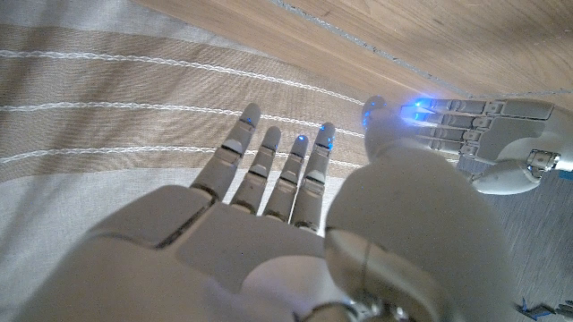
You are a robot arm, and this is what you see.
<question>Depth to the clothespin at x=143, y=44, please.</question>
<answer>Not in the image.</answer>
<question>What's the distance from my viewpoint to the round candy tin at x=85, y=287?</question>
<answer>Can't see any round candy tin.</answer>
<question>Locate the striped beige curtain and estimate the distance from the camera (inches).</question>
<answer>x=106, y=98, 19.8 inches</answer>
